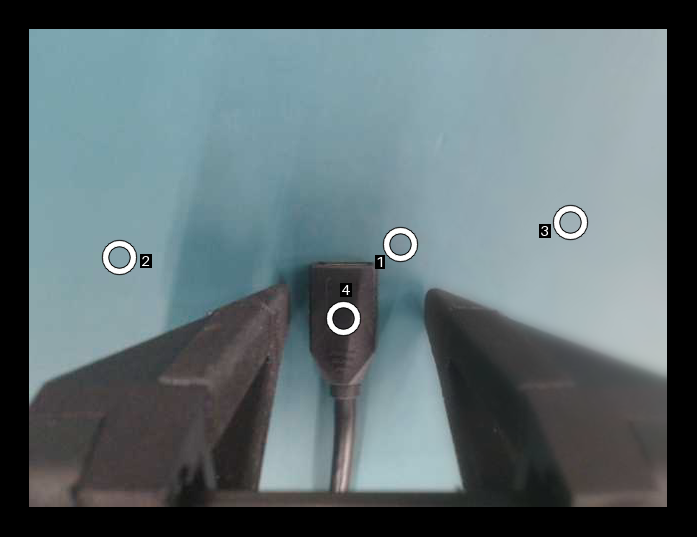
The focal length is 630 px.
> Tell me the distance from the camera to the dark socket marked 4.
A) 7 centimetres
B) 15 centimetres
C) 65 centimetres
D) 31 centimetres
B
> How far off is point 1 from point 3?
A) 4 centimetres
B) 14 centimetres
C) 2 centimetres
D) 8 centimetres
A
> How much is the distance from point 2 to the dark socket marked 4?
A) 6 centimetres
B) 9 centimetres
A
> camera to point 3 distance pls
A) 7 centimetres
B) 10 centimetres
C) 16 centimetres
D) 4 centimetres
C
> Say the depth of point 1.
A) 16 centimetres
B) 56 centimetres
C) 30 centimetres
A
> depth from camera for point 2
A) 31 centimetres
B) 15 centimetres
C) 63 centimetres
B
